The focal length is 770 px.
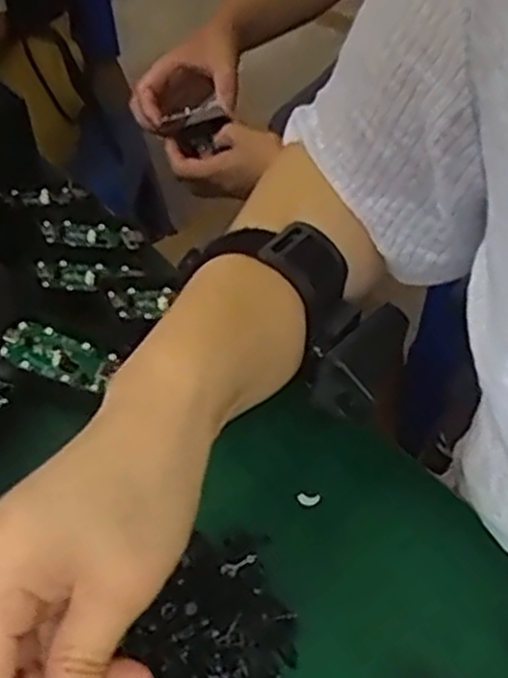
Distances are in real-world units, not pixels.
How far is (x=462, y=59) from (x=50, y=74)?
33.66 inches

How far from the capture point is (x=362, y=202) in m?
0.349

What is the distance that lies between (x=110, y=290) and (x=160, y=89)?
0.425 meters

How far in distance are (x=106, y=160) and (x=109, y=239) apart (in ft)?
2.377

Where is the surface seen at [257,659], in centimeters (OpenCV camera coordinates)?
(0.1, 12.9, 30.5)

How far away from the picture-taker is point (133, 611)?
0.245m

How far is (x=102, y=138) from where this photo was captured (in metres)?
1.189

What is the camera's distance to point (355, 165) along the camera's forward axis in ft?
1.119

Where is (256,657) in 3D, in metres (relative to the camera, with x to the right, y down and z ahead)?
(0.001, 0.128, 0.305)

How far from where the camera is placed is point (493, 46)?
233 mm

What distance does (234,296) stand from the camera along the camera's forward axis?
11.94 inches

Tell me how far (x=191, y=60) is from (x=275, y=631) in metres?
0.666

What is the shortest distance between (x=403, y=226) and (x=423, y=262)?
19 mm

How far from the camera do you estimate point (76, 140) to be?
1132mm

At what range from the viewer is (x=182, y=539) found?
0.254 metres

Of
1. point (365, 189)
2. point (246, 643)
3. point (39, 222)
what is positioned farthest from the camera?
point (39, 222)

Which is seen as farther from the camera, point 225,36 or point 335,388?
point 225,36

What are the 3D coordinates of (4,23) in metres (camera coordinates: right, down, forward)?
(-0.285, -0.360, 0.920)

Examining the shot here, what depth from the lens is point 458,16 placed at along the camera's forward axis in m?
0.249

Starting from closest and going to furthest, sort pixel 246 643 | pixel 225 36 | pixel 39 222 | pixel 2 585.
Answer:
pixel 2 585 < pixel 246 643 < pixel 39 222 < pixel 225 36

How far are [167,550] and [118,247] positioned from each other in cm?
28.8

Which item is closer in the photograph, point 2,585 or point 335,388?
point 2,585

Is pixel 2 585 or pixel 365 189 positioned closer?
pixel 2 585
